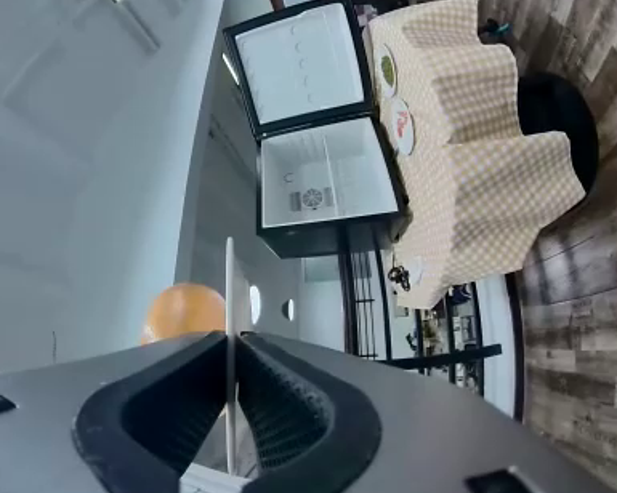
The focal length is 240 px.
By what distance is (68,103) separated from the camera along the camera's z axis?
145.3 cm

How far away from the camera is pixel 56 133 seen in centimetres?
140.2

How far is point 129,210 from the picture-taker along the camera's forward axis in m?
1.76

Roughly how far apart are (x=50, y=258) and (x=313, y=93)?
256.6 centimetres

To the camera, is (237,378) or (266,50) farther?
(266,50)

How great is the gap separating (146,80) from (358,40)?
132.06 inches

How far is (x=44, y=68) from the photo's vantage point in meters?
1.07

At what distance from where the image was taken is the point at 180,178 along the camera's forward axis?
1765 millimetres

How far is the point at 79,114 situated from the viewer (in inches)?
63.65

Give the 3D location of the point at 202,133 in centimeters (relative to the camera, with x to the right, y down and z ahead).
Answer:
(-97.8, -109.6, 201.4)

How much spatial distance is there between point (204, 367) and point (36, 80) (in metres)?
3.15

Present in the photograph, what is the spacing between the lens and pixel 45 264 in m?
1.38

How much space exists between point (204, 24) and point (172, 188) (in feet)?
10.18

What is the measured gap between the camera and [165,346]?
0.265 ft

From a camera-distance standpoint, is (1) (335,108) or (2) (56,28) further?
(2) (56,28)

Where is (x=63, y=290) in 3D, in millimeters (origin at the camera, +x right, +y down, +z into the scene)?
(-2249, 520, 1541)

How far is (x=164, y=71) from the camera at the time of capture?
2346 millimetres

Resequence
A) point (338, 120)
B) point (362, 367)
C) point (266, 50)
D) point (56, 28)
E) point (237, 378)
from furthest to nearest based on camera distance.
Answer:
point (56, 28), point (338, 120), point (266, 50), point (237, 378), point (362, 367)

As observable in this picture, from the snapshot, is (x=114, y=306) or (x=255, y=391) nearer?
(x=255, y=391)

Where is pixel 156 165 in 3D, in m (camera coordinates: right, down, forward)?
(-1.393, -0.752, 1.866)

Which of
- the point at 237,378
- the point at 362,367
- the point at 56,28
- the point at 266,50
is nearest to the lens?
the point at 362,367

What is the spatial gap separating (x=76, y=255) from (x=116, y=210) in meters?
0.66

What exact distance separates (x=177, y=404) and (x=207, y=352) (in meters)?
0.02
